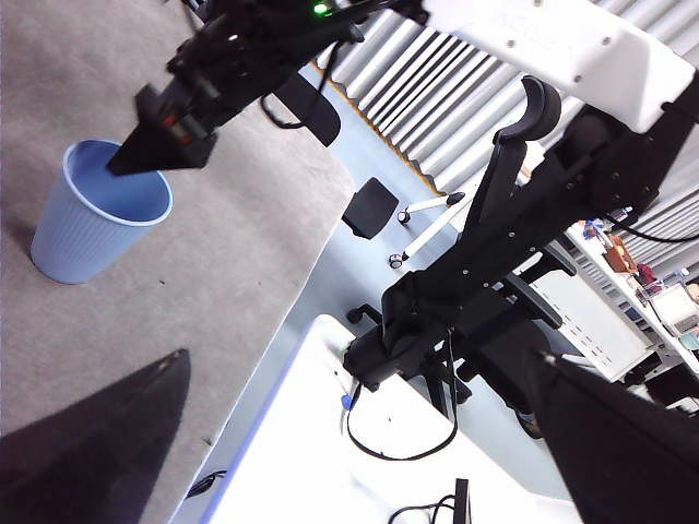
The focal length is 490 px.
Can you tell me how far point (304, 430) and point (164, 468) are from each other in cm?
15.0

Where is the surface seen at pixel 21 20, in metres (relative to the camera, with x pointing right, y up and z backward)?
(-0.388, 0.280, -0.569)

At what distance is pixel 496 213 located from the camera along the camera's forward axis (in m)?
0.506

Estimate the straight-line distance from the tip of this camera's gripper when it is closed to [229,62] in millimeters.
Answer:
277

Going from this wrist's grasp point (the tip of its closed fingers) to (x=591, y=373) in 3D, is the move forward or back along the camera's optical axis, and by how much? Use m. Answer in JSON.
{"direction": "back", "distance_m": 0.021}

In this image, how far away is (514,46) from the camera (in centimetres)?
35.9

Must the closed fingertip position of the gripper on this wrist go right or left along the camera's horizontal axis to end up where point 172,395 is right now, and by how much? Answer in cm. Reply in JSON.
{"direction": "left", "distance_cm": 4.4}

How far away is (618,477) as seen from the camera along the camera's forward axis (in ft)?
0.309

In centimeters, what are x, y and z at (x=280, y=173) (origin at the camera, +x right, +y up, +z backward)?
(-12.0, 13.9, -77.0)

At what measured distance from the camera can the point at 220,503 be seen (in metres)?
0.399

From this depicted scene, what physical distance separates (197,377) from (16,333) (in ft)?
0.486

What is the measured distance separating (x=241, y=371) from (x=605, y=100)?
0.405 m

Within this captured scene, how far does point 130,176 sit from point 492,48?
30.4cm

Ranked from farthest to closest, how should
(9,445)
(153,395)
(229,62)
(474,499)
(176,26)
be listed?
1. (176,26)
2. (474,499)
3. (229,62)
4. (153,395)
5. (9,445)

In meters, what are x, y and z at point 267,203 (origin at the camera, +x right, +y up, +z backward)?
(-0.128, 0.083, -0.698)

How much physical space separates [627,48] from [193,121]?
319mm

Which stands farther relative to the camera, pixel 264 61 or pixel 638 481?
pixel 264 61

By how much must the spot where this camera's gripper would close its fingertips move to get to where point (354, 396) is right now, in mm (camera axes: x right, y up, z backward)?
(-4, -131, -448)

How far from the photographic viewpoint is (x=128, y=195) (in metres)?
0.425

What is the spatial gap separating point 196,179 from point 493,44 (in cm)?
40.5

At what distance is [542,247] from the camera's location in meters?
0.494

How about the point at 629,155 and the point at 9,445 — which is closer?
the point at 9,445

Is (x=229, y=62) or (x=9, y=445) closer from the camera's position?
(x=9, y=445)

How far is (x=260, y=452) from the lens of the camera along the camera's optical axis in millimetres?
455

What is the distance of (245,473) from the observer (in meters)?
0.432

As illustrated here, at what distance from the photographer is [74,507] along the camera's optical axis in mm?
86

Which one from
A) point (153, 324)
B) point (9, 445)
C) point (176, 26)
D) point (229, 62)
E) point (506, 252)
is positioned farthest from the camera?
point (176, 26)
